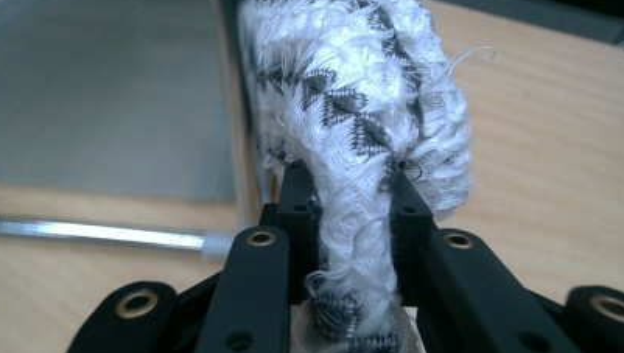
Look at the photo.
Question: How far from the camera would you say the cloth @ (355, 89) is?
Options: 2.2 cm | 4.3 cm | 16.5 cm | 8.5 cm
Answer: 8.5 cm

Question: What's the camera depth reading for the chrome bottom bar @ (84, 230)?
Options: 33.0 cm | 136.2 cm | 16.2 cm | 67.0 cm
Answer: 16.2 cm

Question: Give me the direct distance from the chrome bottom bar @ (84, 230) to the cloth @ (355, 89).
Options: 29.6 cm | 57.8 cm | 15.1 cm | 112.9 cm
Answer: 15.1 cm

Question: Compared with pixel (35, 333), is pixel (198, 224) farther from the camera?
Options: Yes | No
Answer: Yes

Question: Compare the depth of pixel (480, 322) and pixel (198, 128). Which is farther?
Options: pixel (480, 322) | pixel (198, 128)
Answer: pixel (198, 128)

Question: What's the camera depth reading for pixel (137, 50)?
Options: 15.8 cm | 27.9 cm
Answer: 27.9 cm

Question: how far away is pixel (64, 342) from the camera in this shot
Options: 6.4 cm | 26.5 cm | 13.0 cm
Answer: 13.0 cm

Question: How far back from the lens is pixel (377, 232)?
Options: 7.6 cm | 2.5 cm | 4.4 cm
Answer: 7.6 cm

